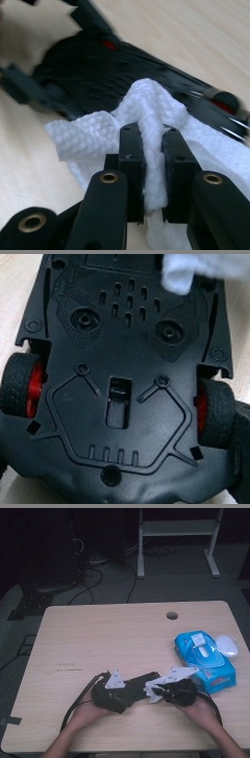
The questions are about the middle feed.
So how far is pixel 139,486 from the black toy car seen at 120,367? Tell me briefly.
Around 31mm, point to point.
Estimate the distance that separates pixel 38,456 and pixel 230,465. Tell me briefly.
~46mm
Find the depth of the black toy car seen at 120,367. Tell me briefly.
Close to 82mm.
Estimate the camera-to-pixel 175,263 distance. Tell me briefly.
The depth is 93mm.
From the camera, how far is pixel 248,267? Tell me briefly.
103mm.
